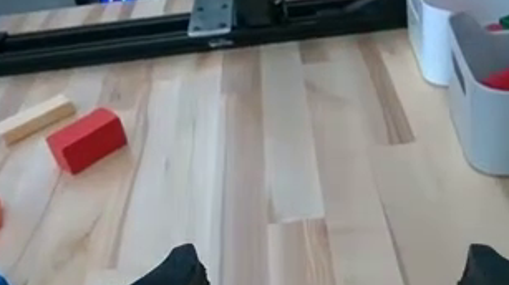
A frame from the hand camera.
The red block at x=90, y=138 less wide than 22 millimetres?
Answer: no
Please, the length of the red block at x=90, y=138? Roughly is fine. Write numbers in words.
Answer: sixty-five millimetres
